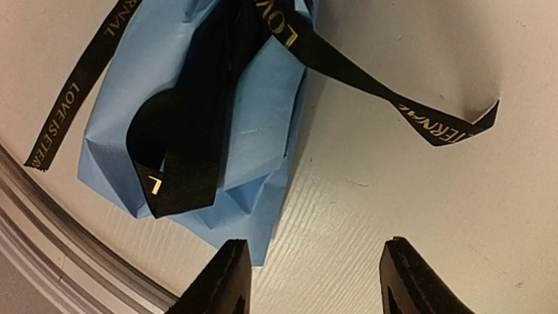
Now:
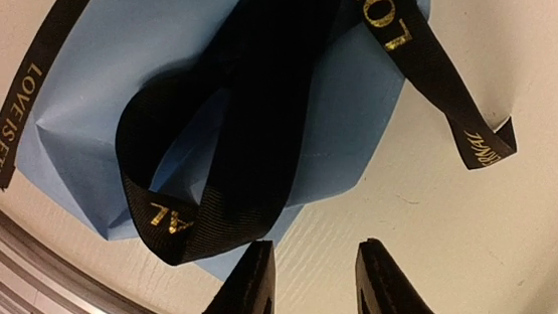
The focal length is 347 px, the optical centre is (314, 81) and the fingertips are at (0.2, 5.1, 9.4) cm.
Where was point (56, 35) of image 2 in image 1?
[93, 68]
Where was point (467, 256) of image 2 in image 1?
[440, 247]
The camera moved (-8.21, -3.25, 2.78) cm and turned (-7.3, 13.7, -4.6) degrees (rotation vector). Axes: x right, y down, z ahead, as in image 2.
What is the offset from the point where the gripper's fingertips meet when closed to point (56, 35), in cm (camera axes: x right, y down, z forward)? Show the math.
Match in image 1: (93, 68)
Lens distortion: too large to triangulate
Depth by eye ≈ 14.6 cm
Right of the camera ≈ -13.5 cm
Down from the camera ≈ -2.4 cm
Offset = (right, down, depth) - fingertips = (-13.5, -2.4, 14.6) - (0.2, 5.1, 9.4) = (-13.7, -7.5, 5.2) cm
Between the fingers? no
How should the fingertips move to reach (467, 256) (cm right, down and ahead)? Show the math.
Match in image 1: (440, 247)
Lens distortion: too large to triangulate
Depth by eye ≈ 20.3 cm
Right of the camera ≈ 10.5 cm
Down from the camera ≈ 12.1 cm
Offset = (right, down, depth) - fingertips = (10.5, 12.1, 20.3) - (0.2, 5.1, 9.4) = (10.3, 7.0, 10.9) cm
Between the fingers? no
